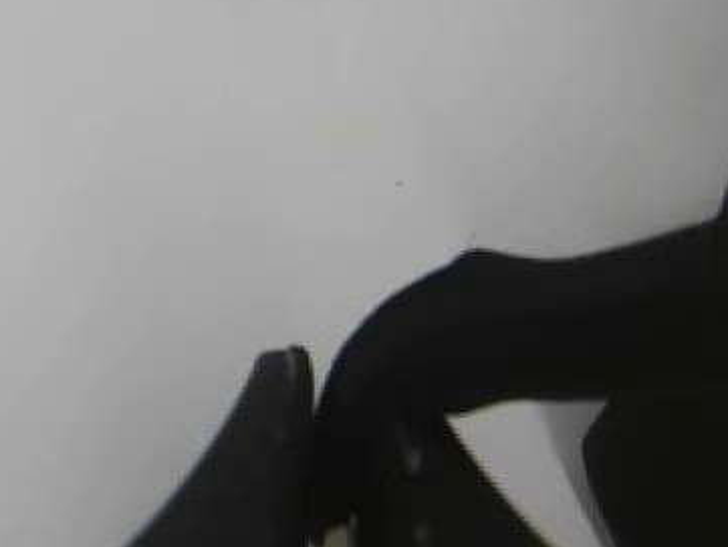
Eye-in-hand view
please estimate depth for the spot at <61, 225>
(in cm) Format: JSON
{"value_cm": 32.6}

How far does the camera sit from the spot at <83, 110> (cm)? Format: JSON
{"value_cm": 35.1}

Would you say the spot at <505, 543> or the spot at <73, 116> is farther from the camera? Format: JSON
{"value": "spot at <73, 116>"}

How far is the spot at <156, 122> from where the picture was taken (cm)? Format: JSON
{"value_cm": 34.5}

